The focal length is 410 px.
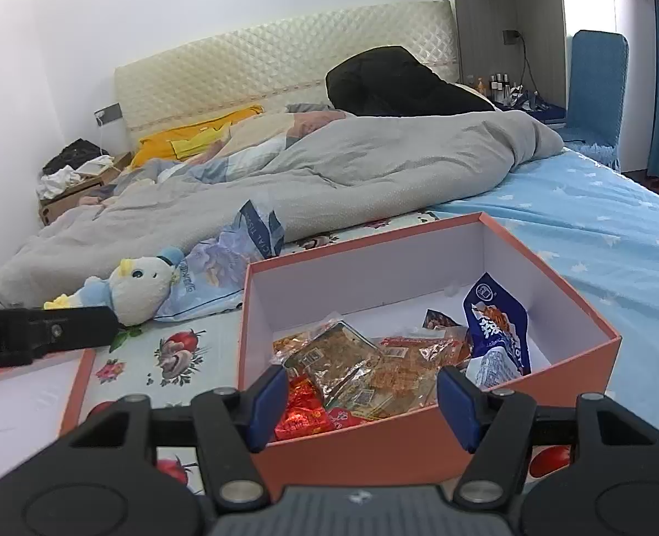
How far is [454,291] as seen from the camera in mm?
585

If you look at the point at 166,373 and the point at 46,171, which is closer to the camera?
the point at 166,373

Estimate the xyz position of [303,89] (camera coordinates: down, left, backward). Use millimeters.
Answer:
(-905, 145, -1939)

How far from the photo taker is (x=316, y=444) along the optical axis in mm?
273

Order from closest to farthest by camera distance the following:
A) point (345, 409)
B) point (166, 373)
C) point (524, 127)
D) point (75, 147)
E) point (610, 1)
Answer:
1. point (345, 409)
2. point (166, 373)
3. point (524, 127)
4. point (610, 1)
5. point (75, 147)

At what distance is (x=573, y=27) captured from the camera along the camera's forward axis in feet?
4.779

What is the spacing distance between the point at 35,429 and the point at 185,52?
6.260 ft

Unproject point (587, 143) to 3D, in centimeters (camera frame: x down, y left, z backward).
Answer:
(-55.6, -111.7, -147.0)

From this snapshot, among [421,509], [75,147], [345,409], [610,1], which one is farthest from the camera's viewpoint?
[75,147]

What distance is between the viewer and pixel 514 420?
75mm

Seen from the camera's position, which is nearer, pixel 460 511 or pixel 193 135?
pixel 460 511

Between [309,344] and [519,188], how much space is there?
2.106ft

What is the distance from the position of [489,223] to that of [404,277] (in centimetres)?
14.3

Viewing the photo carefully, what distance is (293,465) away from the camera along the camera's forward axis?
28.2 cm

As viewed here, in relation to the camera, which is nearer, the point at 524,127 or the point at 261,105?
the point at 524,127

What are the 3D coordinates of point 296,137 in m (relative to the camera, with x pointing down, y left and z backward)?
(-0.386, 0.101, -1.165)

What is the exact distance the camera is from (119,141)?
204.9 cm

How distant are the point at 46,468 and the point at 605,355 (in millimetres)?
365

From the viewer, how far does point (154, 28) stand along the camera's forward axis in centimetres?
177.2

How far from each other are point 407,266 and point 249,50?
1753mm

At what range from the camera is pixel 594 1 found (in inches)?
54.40

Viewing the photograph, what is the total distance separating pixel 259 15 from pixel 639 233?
1976 millimetres

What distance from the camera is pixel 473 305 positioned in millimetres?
416
